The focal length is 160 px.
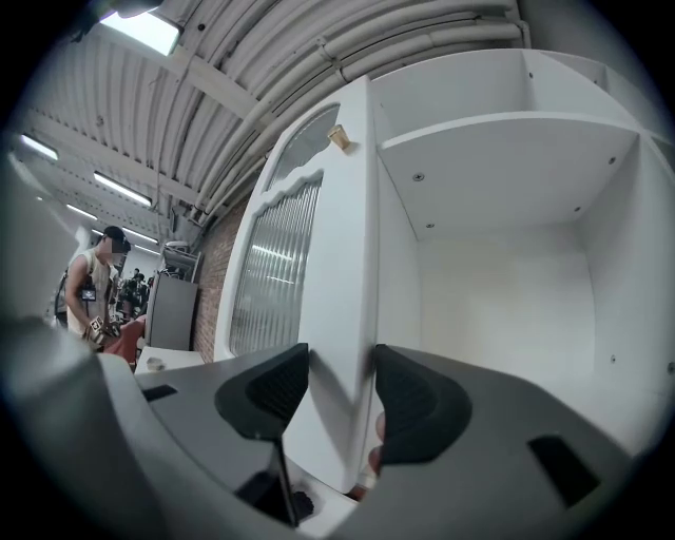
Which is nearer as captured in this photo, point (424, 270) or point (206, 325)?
point (424, 270)

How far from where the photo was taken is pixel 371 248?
10.8cm

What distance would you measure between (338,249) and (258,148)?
4.712ft

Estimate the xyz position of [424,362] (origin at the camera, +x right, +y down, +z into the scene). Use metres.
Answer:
(0.038, 0.044, 0.062)

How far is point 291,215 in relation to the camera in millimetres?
194

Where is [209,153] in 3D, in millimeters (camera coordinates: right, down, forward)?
(-1586, -1368, 1357)

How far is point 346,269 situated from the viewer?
10.8cm

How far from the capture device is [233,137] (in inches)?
35.19

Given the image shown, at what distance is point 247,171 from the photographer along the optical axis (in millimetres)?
1283

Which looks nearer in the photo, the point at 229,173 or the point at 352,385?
the point at 352,385

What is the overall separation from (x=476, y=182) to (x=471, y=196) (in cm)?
2.9

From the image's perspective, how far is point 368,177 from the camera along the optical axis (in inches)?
4.90

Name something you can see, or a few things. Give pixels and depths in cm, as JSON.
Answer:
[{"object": "cabinet door", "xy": [315, 307], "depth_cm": 11.5}, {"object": "little tan knob", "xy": [339, 138], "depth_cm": 14.7}]

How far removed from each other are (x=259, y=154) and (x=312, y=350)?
5.177 ft

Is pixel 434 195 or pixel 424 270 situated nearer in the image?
pixel 434 195

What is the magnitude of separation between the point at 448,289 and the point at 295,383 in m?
0.313

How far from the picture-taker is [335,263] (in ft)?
0.380

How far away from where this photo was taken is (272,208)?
0.793 ft
